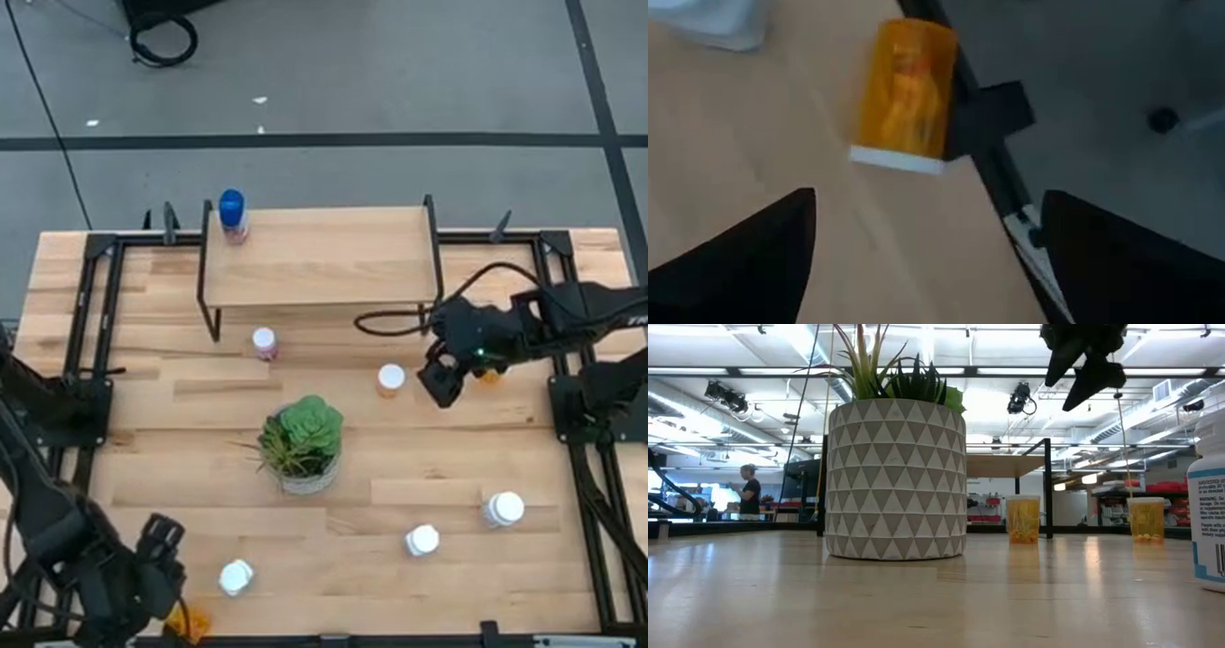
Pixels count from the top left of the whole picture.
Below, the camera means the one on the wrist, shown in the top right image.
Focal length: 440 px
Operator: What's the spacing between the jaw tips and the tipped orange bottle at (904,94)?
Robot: About 0.098 metres
